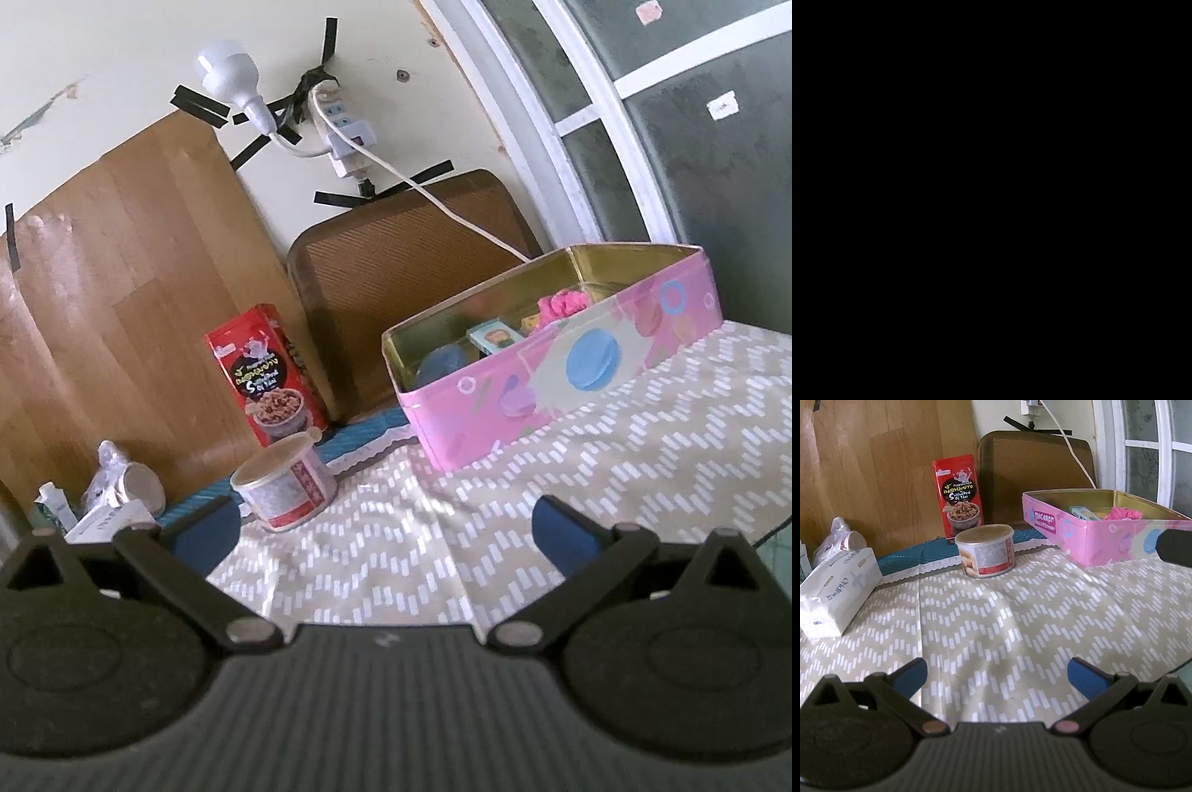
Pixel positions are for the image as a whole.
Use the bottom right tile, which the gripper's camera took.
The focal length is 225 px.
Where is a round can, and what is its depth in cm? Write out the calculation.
Location: (985, 554)
Opposite edges: (959, 554), (1013, 547)
Size in pixels = sqrt((1013 - 959)^2 + (554 - 547)^2) = 54 px
Actual size: about 7.7 cm
Depth = focal length * actual size / size in pixels = 225 * 7.7 / 54 = 32.1 cm
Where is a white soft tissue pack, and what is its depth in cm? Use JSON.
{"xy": [835, 592], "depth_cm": 22.9}
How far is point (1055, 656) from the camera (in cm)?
19.1
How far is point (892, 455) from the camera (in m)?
0.409
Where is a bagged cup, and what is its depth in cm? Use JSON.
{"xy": [844, 538], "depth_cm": 41.1}
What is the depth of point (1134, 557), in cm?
31.9
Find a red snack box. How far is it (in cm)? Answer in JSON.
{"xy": [959, 496], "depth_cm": 41.6}
